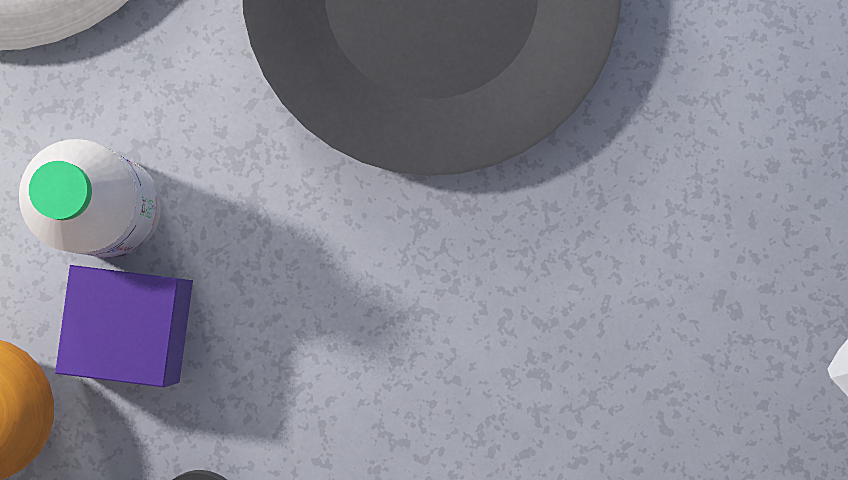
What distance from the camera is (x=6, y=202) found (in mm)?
992

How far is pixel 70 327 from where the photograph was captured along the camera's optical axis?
0.93 meters

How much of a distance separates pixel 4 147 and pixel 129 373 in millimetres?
170

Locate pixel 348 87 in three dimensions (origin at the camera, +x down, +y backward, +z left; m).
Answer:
(-0.091, -0.987, 0.045)

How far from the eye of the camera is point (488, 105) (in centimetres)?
98.6

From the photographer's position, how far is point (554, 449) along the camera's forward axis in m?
0.99

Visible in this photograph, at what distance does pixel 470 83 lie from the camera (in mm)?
991

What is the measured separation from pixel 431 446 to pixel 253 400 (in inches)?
4.31

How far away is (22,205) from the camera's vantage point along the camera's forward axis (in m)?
0.89

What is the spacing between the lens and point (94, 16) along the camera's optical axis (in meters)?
0.97

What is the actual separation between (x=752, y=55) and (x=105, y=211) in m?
0.40

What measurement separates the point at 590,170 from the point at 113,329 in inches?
11.65

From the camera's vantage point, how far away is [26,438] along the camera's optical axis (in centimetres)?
92.6

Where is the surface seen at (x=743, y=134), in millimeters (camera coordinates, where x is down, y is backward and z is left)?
(-63, -994, -192)
